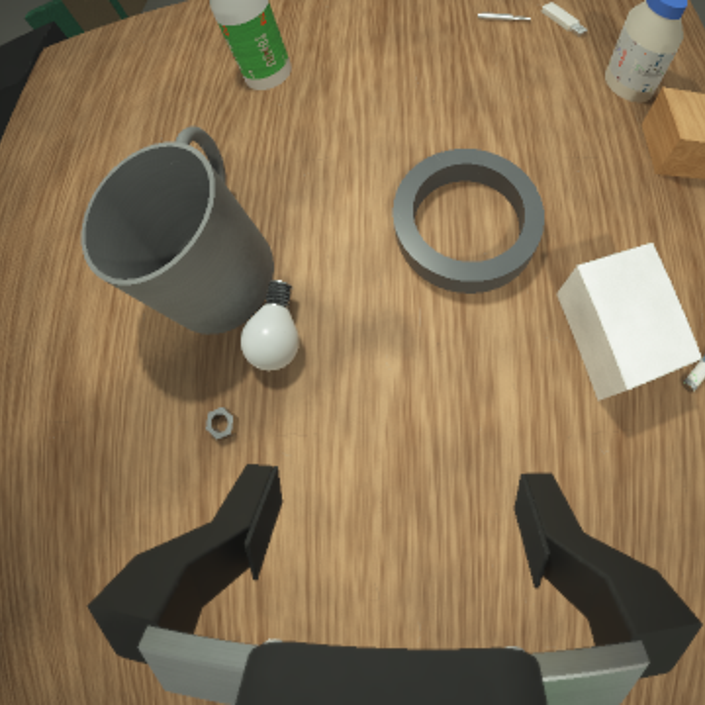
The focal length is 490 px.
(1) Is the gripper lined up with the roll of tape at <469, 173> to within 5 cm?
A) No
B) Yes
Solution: A) No
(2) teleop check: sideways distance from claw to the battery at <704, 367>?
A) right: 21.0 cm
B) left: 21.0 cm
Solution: A) right: 21.0 cm
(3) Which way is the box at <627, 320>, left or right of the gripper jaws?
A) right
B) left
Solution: A) right
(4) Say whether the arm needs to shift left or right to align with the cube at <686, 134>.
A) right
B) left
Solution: A) right
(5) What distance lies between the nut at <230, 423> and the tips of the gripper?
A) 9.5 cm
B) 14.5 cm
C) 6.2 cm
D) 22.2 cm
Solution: D) 22.2 cm
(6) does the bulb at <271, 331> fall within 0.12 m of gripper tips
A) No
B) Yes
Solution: A) No
